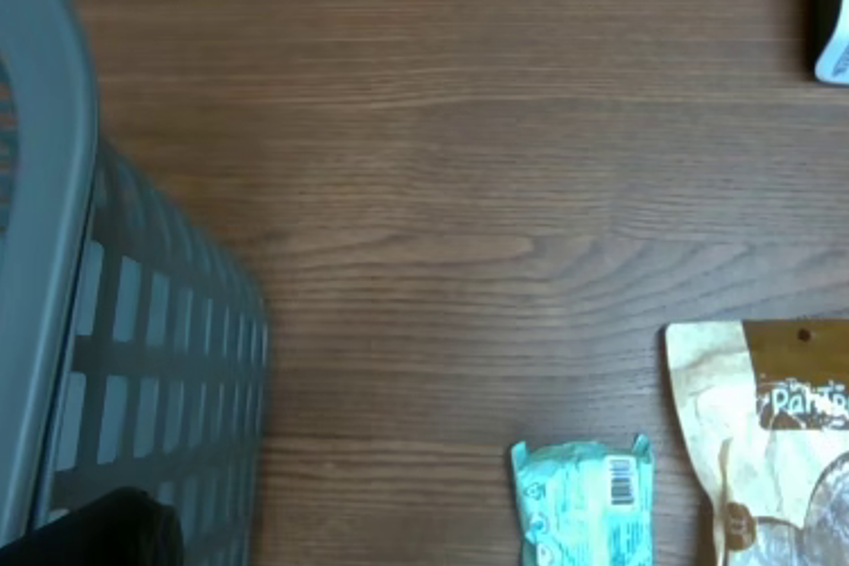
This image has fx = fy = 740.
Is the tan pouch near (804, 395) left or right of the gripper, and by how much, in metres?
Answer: 0.152 m right.
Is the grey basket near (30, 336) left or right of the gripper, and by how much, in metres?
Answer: 0.087 m left.
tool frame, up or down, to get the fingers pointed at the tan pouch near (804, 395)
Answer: Down.
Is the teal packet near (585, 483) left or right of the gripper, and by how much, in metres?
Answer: 0.035 m right.
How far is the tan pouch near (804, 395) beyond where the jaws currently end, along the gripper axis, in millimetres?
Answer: 253 mm.
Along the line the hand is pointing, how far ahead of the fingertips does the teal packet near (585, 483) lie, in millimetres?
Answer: 235 mm.
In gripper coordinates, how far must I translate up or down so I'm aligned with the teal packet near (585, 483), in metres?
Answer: 0.202 m down.
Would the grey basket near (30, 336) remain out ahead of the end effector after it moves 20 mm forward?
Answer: Yes.
